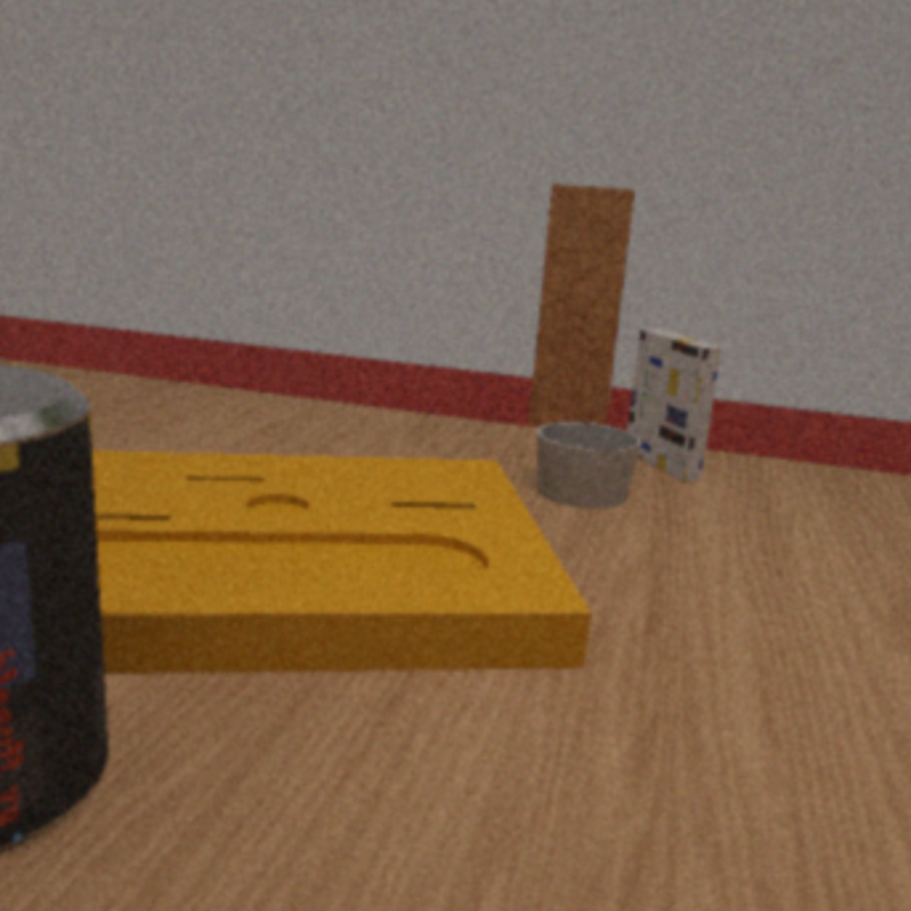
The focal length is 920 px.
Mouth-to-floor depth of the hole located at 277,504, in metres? 0.004
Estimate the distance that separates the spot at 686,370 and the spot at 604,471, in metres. 0.102
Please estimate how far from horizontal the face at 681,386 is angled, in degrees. 90
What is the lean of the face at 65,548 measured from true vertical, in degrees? 0
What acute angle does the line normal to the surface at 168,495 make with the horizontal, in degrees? 90
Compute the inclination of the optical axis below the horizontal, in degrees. 17
